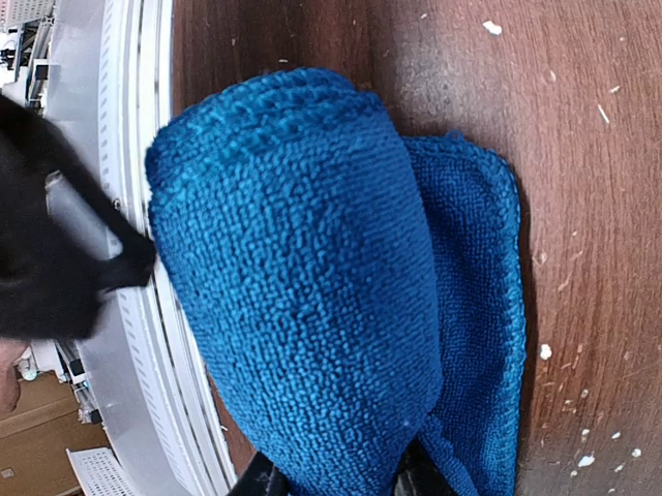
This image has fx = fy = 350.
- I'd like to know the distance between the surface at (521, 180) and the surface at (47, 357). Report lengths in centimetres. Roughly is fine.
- 103 cm
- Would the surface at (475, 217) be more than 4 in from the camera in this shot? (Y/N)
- N
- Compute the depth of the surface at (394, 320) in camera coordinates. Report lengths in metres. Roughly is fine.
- 0.06 m
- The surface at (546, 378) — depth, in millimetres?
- 76 mm
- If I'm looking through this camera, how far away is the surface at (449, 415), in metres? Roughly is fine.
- 0.09 m
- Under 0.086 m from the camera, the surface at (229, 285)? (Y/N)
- Y
